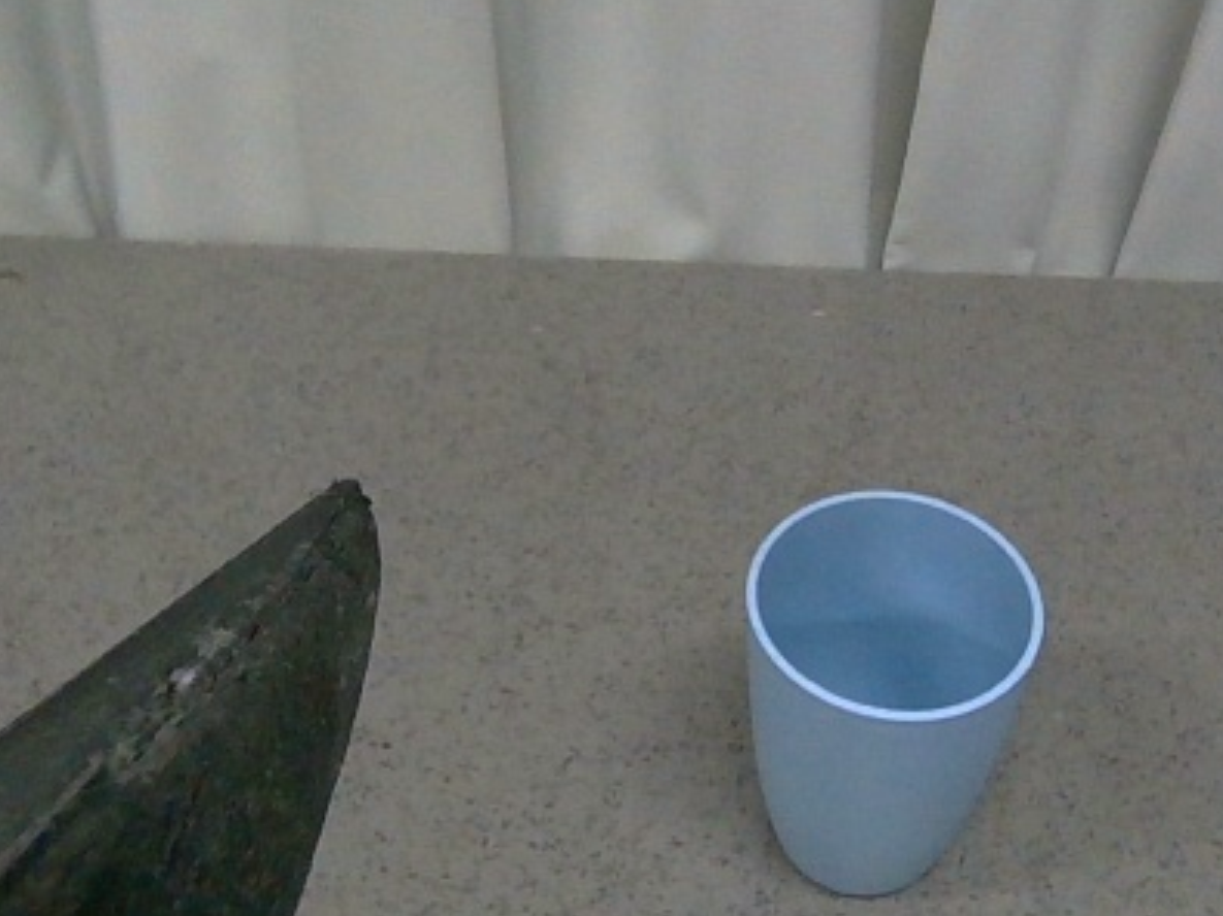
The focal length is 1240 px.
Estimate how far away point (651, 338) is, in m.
0.600
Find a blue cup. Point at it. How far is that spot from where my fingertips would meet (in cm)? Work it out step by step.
Where the fingertips would meet: pixel (877, 563), depth ≈ 10.2 cm
Blue cup: pixel (893, 731), depth ≈ 29.9 cm
Forward = object depth - fingertip depth = 29.9 - 10.2 = 19.7 cm
Right of the fingertips ≈ 2.1 cm
Down from the fingertips ≈ 8.2 cm
Straight-line distance = sqrt(forward^2 + right^2 + down^2) = sqrt(19.7^2 + 2.1^2 + 8.2^2) = 21.4 cm
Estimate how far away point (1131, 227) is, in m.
0.646
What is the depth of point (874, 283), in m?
0.652
